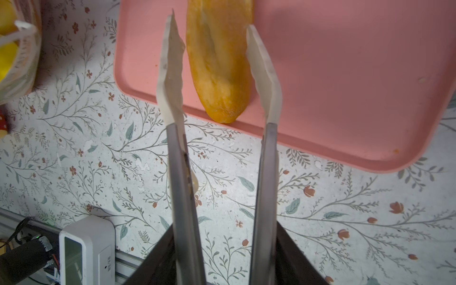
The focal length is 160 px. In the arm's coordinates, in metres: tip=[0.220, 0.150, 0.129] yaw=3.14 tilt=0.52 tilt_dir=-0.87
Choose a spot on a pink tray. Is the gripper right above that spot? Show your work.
Pink tray: pixel (366, 67)
Going straight down, the gripper lands at: (256, 173)
Error right in the picture: about 0.107 m
Error up in the picture: about 0.110 m
Picture right, in the arm's axes = (cos(yaw), sin(yaw)) = (cos(3.14), sin(3.14)) = (-1.000, 0.002)
Picture up, in the arm's axes = (-sin(yaw), cos(yaw)) = (-0.002, -1.000)
Move = error right * picture right + error up * picture up = 0.107 * (-1.000, 0.002) + 0.110 * (-0.002, -1.000) = (-0.107, -0.110) m
Target = tip + move = (0.220, 0.150) + (-0.107, -0.110) = (0.113, 0.040) m
Length of the move = sqrt((-0.107)^2 + (-0.110)^2) = 0.153 m
Lined up (within 0.02 m)? 0.153 >= 0.02, so no
